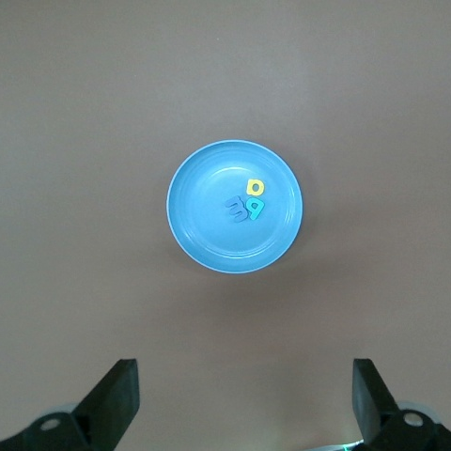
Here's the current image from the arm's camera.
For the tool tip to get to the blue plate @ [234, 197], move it 4.3 centimeters to the left, 7.6 centimeters up and 38.6 centimeters forward.
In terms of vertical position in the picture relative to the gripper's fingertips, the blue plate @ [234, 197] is further up.
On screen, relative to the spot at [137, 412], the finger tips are higher.
